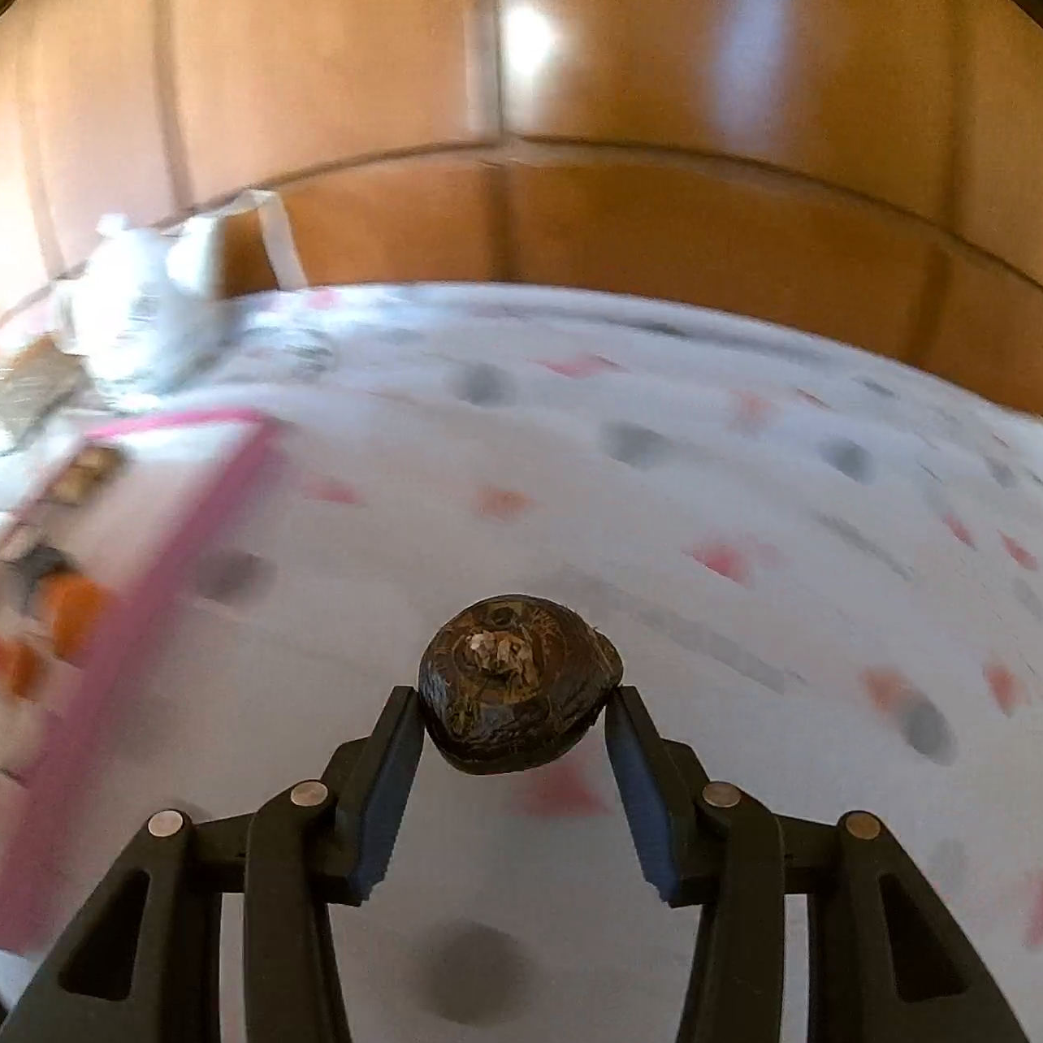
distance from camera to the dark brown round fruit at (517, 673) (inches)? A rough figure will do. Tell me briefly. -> The dark brown round fruit at (517, 673) has a depth from the camera of 4 inches.
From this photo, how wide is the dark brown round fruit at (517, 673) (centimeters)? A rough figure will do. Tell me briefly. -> The real width of the dark brown round fruit at (517, 673) is roughly 4 centimeters.
